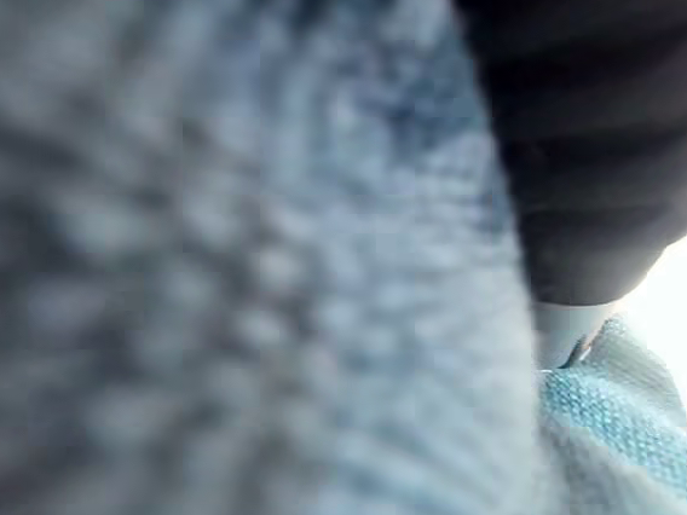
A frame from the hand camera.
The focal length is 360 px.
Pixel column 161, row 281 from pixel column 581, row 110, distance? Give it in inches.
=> roughly 3 inches
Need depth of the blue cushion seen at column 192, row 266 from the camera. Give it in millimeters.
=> roughly 67 millimeters
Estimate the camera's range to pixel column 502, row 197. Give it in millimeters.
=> roughly 86 millimeters
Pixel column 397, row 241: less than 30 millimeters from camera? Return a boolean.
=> false
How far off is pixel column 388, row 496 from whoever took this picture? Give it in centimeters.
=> roughly 5 centimeters
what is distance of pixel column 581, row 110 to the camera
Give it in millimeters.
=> roughly 73 millimeters
